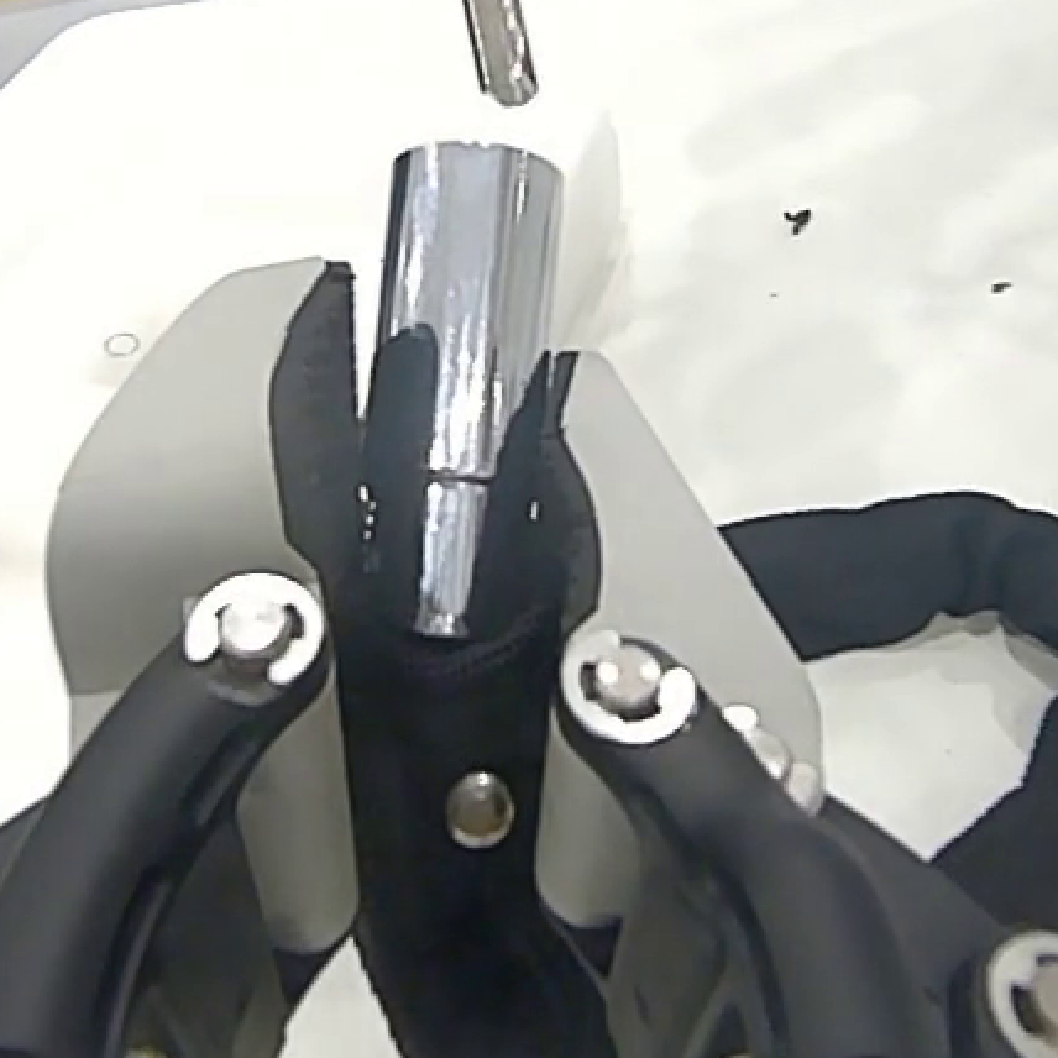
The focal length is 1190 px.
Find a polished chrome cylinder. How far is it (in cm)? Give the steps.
Location: (470, 213)
Edges: (372, 380), (530, 397)
Apparent span = sqrt((530 - 372)^2 + (397 - 380)^2) = 159 px
Physical span ≈ 1.6 cm
Depth = focal length * physical span / apparent span = 1190 * 1.6 / 159 = 12.0 cm
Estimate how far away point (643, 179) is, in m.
0.463
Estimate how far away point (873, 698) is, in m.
0.254
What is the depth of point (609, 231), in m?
0.409
